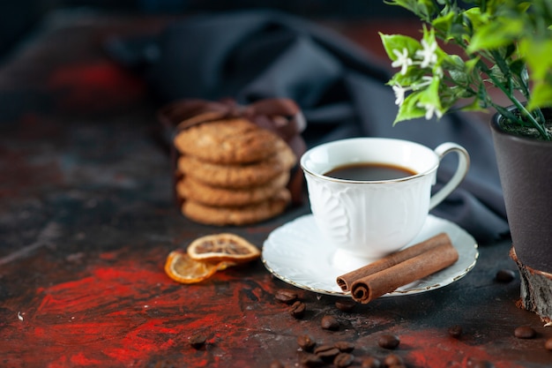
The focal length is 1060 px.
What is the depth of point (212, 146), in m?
0.813
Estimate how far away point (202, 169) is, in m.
0.820
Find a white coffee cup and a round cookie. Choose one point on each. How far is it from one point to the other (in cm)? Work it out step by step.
White coffee cup: pixel (375, 201), depth: about 68.1 cm
Round cookie: pixel (238, 169), depth: about 81.6 cm
Gap across the image: about 9.5 cm
Depth gap = 81.6 - 68.1 = 13.5 cm
Total distance = sqrt(gap across the image^2 + depth gap^2) = sqrt(9.5^2 + 13.5^2) = 16.5 cm
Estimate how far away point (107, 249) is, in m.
0.786
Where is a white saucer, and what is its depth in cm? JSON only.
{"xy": [317, 257], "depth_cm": 72.1}
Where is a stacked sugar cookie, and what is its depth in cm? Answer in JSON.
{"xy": [232, 172], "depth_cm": 81.2}
